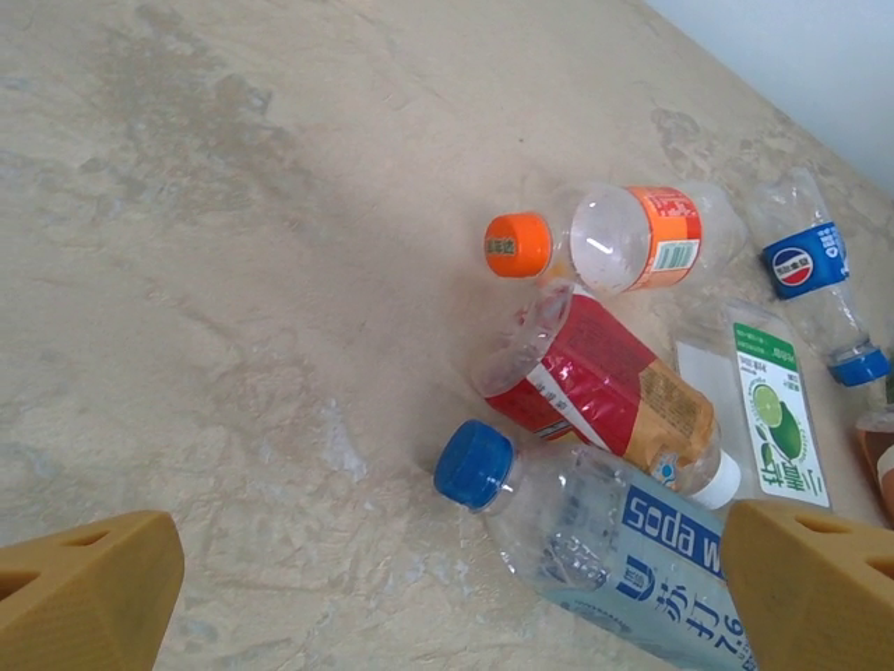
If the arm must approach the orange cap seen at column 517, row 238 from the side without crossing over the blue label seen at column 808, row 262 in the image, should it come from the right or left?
left
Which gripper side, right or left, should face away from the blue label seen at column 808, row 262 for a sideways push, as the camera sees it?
left
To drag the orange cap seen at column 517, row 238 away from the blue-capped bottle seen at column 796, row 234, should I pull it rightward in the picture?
no
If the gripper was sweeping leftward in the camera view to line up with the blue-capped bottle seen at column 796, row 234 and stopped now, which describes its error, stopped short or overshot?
overshot
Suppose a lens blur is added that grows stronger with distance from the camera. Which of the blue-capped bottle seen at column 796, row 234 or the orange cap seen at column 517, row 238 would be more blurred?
the blue-capped bottle
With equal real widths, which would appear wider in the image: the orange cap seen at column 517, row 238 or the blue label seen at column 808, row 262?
the orange cap
